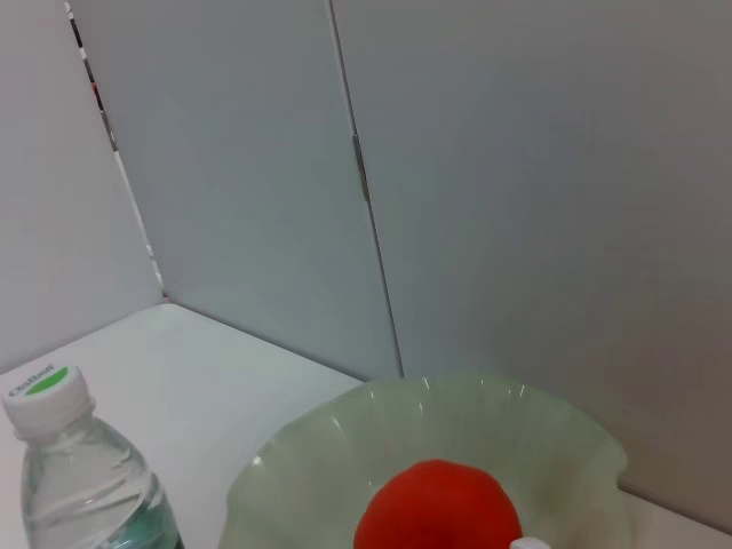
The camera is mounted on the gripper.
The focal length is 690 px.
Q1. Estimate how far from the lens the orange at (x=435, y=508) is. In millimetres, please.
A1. Approx. 340 mm.

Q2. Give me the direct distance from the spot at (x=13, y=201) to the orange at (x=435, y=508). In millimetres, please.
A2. Approx. 569 mm.

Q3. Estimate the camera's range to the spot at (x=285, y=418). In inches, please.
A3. Approx. 21.8 in.

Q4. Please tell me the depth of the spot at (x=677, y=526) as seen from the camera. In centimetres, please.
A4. Approx. 38.7 cm.

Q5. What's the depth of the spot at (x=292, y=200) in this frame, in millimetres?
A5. Approx. 559 mm.

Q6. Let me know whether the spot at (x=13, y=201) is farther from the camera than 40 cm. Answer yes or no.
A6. Yes.

